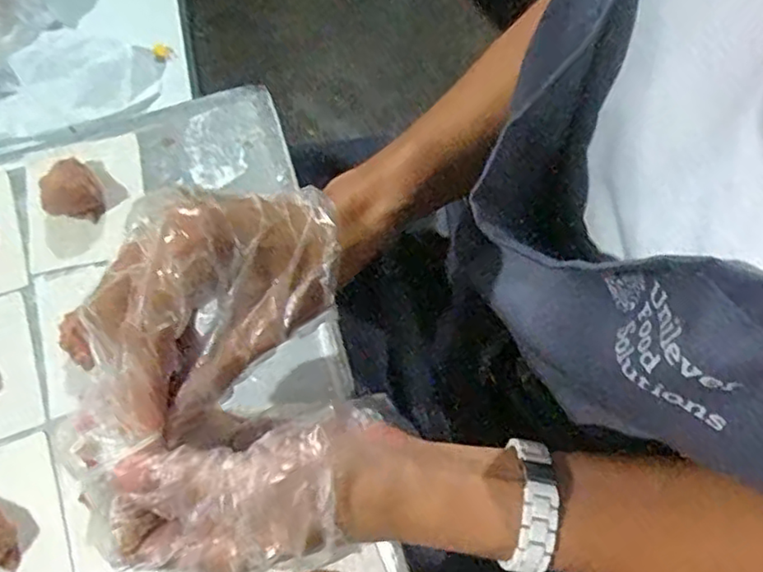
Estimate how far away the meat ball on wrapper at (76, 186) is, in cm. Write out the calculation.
Edge pixels: (38, 189), (104, 189)
Physical size: about 4.1 cm
Size in pixels = 104 - 38 = 66 px
Focal length: about 640 px
Depth = focal length * physical size / size in pixels = 640 * 4.1 / 66 = 39.8 cm
